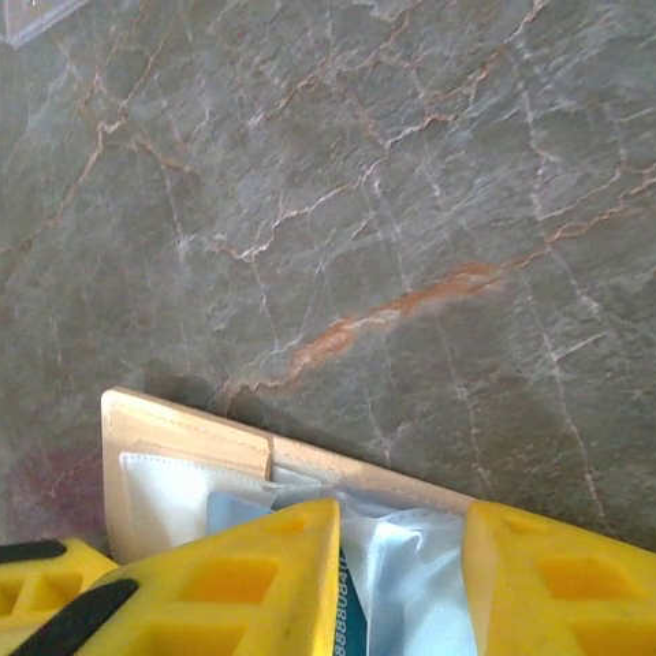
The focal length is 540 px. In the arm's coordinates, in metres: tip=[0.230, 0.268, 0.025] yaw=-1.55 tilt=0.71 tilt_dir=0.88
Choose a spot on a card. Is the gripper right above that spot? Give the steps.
Card: pixel (350, 608)
Going straight down, the gripper lands at: (427, 513)
Gap right in the picture: about -0.012 m
Gap up in the picture: about -0.019 m
Picture right, in the arm's axes = (cos(yaw), sin(yaw)) = (cos(-1.55), sin(-1.55)) = (0.021, -1.000)
Picture up, in the arm's axes = (-sin(yaw), cos(yaw)) = (1.000, 0.021)
Move = gap right * picture right + gap up * picture up = -0.012 * (0.021, -1.000) + (-0.019) * (1.000, 0.021) = (-0.019, 0.012) m
Goal = tip + move = (0.230, 0.268) + (-0.019, 0.012) = (0.211, 0.280) m
Length of the move = sqrt((-0.019)^2 + 0.012^2) = 0.022 m
Lined up (within 0.02 m)? 0.022 >= 0.02, so no
